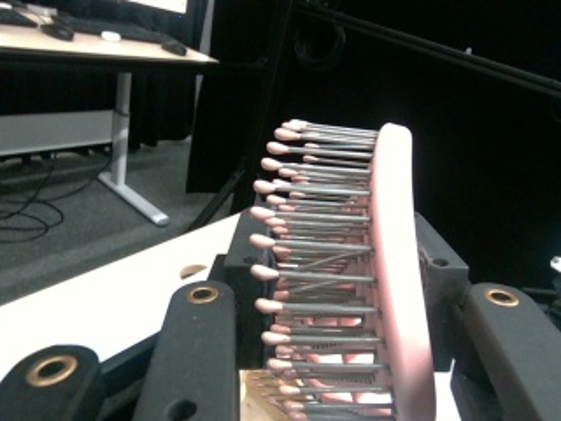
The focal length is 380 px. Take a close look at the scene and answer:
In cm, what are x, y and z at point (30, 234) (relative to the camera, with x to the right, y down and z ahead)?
(-95.8, 9.1, 148.7)

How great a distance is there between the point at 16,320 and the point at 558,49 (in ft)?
4.449

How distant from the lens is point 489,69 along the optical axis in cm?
110.9

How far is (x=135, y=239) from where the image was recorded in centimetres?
161.2

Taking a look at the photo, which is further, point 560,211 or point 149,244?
point 149,244

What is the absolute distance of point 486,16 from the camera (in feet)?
3.660

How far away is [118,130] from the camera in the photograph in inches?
67.79

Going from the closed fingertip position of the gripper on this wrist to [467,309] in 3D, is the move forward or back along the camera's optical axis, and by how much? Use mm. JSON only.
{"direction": "back", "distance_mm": 41}

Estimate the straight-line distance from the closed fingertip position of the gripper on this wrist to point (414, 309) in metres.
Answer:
0.044

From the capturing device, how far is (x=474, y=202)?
125.7cm

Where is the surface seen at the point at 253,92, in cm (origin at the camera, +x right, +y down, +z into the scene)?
(-11.3, -49.8, 160.6)

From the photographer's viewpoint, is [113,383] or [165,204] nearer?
[113,383]

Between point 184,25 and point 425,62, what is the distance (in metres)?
1.363

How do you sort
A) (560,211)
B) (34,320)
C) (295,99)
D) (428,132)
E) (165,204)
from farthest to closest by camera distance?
(165,204) → (295,99) → (428,132) → (560,211) → (34,320)

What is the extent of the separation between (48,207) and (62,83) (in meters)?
0.521

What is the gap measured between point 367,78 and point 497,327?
1439 millimetres

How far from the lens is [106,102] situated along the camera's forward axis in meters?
1.699

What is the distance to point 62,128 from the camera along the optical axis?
1.595 m

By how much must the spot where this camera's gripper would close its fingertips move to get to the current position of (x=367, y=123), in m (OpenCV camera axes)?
(0.314, -0.335, 1.311)

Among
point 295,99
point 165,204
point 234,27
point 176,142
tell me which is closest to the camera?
point 234,27

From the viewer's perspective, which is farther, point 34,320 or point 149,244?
point 149,244

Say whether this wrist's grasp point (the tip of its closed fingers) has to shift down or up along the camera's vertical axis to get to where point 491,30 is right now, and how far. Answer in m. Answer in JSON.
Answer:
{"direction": "up", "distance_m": 0.549}

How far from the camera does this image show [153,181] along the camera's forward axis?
2.052m

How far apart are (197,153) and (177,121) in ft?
2.892

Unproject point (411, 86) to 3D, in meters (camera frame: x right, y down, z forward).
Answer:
(0.450, -0.426, 1.292)

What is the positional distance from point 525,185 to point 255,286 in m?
1.328

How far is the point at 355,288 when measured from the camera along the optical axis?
0.083 metres
